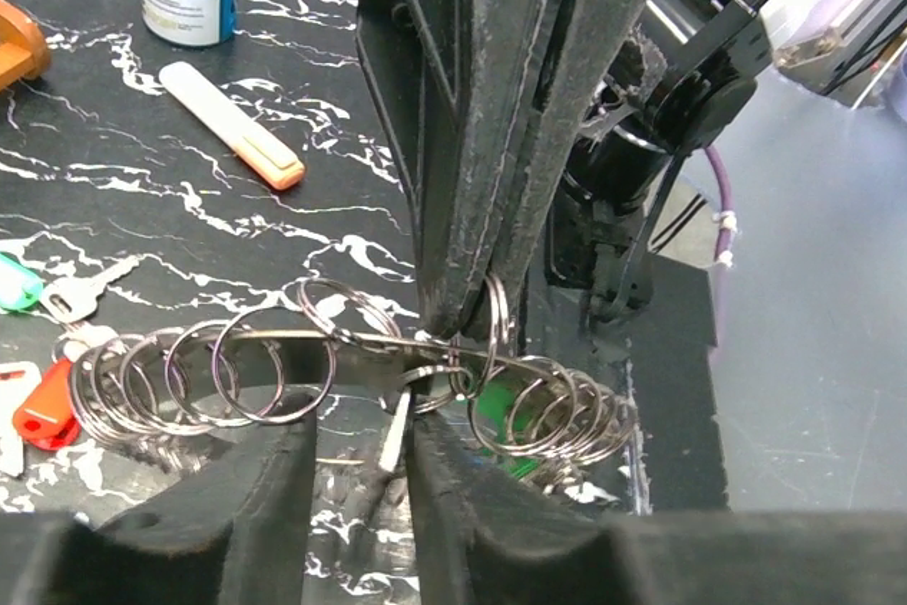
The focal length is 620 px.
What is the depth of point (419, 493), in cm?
10.7
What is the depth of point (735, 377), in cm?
37.7
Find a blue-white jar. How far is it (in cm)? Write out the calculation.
Position in the image: (195, 19)
Endpoints: (144, 15), (234, 15)
Span in the image = 234 − 144 = 90 px
True span ≈ 6.0 cm
Depth = focal length × true span ÷ span in the image = 620 × 6.0 ÷ 90 = 41.3 cm
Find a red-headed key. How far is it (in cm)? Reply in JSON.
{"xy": [43, 420], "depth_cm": 26.6}
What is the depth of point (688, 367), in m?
0.372
